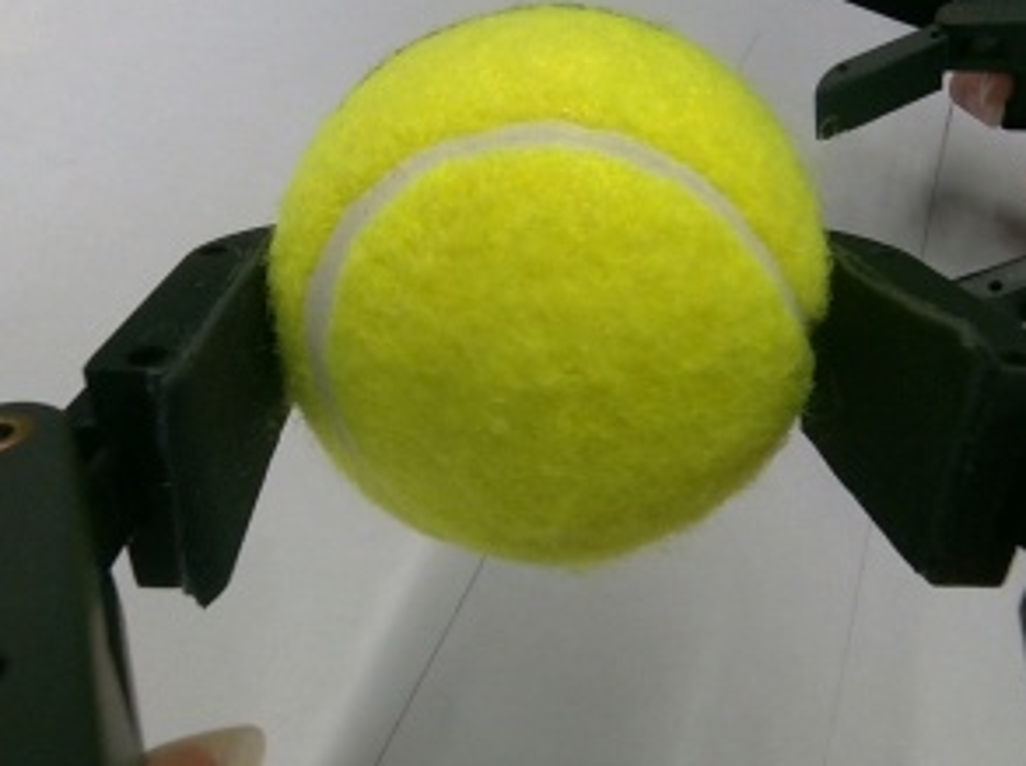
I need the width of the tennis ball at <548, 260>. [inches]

Something like 2.3 inches.

